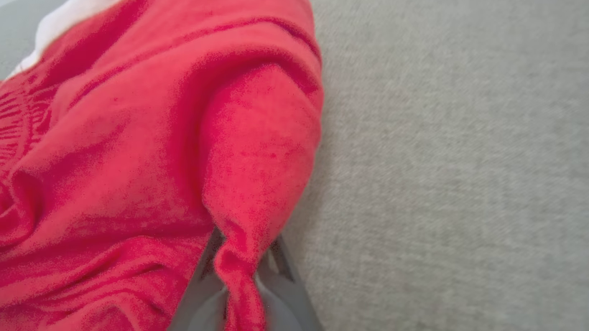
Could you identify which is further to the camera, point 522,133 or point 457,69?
point 457,69

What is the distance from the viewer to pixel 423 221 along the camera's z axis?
112 millimetres

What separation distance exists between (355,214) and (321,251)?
0.057 ft

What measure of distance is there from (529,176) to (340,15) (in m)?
0.139

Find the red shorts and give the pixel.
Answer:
(123, 187)

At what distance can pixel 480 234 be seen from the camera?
106mm

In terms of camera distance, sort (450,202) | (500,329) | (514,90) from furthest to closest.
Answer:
(514,90)
(450,202)
(500,329)

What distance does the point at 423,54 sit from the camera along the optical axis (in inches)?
6.71

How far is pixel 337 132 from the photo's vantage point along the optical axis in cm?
14.6

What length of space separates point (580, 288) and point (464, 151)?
53 millimetres

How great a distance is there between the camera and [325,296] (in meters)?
0.102

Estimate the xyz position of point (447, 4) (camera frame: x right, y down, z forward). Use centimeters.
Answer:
(7.6, -8.0, 19.8)

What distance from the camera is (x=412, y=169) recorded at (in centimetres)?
12.6

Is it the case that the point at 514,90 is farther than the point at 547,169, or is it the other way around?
the point at 514,90

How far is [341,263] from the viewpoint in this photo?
0.108 meters

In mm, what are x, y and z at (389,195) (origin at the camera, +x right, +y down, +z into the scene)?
(31, 10, 121)

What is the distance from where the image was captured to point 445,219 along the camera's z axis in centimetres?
11.2

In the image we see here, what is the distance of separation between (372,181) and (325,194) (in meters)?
0.017
